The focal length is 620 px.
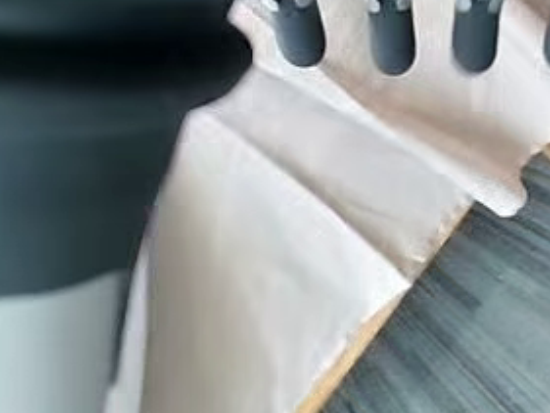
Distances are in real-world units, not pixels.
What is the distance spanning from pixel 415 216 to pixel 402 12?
14.70 inches

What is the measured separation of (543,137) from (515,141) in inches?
1.06

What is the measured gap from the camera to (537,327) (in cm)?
71.2

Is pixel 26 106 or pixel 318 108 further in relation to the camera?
pixel 318 108

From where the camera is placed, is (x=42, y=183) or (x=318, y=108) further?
(x=318, y=108)

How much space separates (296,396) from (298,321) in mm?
73

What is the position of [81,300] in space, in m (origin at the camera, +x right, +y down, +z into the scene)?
(-0.020, 0.010, 0.070)

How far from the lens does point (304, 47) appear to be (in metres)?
0.171

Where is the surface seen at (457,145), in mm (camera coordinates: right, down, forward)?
(146, -49, 479)

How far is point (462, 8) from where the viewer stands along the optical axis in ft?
0.501

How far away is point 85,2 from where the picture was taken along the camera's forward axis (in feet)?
0.182

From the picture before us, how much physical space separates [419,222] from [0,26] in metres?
0.484

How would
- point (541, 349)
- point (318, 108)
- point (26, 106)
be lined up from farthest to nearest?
point (541, 349) > point (318, 108) > point (26, 106)

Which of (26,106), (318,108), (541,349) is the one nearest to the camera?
(26,106)

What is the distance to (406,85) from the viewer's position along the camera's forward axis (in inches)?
18.21

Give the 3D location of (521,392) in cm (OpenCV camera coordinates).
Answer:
(28.5, 21.6, 69.2)

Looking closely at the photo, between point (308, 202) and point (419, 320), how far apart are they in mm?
458

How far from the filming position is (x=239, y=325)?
0.516 meters

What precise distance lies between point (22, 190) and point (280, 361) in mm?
495

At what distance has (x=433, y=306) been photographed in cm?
86.8

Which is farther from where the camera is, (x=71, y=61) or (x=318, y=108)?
(x=318, y=108)

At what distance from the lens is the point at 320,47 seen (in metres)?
0.175

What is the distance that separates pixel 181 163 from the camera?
460mm
